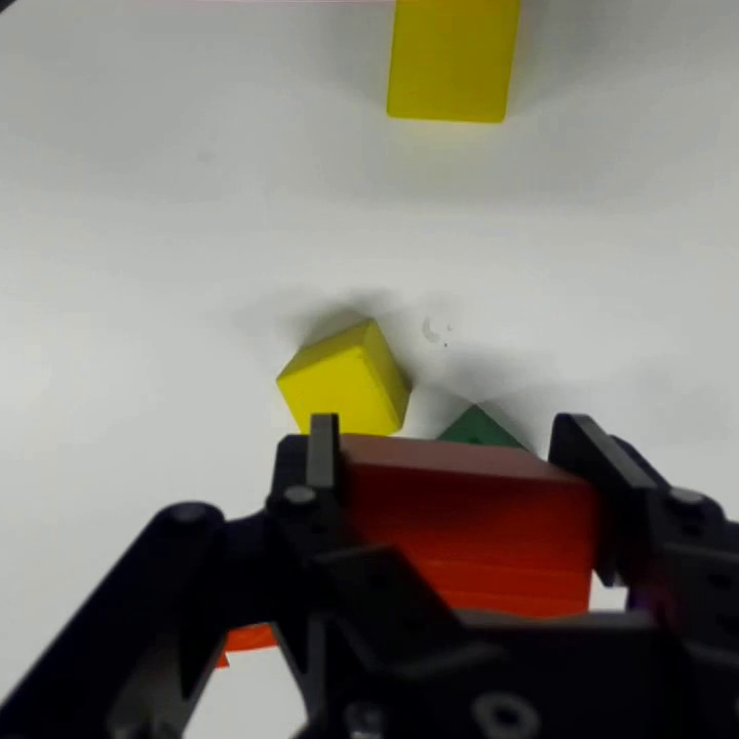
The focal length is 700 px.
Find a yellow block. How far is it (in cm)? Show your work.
Position in the image: (455, 34)
Edge pixels: (392, 55), (512, 61)
Apparent size = √((512 - 392)² + (61 - 55)²) = 120 px
Physical size ≈ 4.9 cm
Distance = focal length × physical size / apparent size = 700 × 4.9 / 120 = 28.6 cm
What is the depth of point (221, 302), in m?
0.402
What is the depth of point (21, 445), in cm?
46.4
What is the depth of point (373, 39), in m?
0.342
